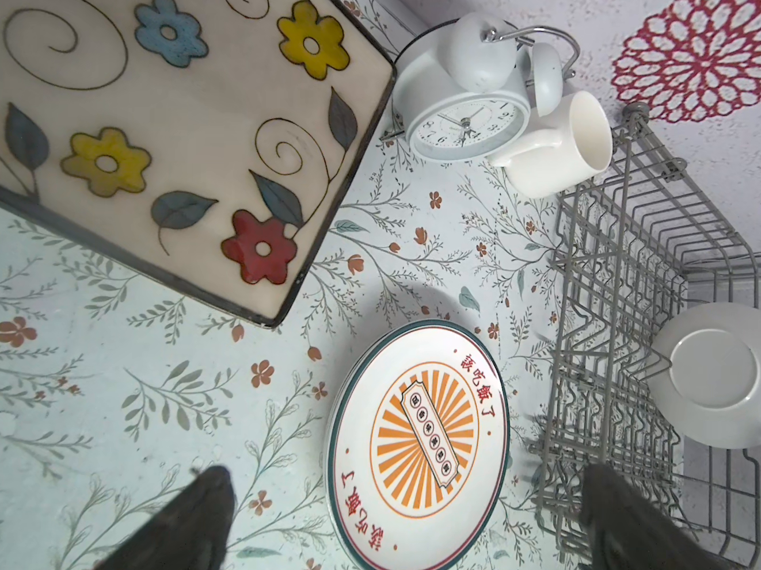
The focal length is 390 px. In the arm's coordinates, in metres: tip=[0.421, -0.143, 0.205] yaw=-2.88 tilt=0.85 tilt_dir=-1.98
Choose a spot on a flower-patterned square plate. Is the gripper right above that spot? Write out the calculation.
Flower-patterned square plate: at (140, 78)
Going straight down, the gripper lands at: (245, 390)
Offset right in the picture ≈ -0.071 m
Offset up in the picture ≈ 0.157 m
Picture right, in the arm's axes = (cos(yaw), sin(yaw)) = (cos(-2.88), sin(-2.88)) = (-0.966, -0.259)
Picture up, in the arm's axes = (-sin(yaw), cos(yaw)) = (0.259, -0.966)
Move = offset right × picture right + offset up × picture up = -0.071 × (-0.966, -0.259) + 0.157 × (0.259, -0.966) = (0.109, -0.133) m
New position = tip + move = (0.421, -0.143) + (0.109, -0.133) = (0.530, -0.276) m
Distance to move = √(0.109² + (-0.133)²) = 0.172 m
Lined up (within 0.02 m)? 0.172 ≥ 0.02, so no
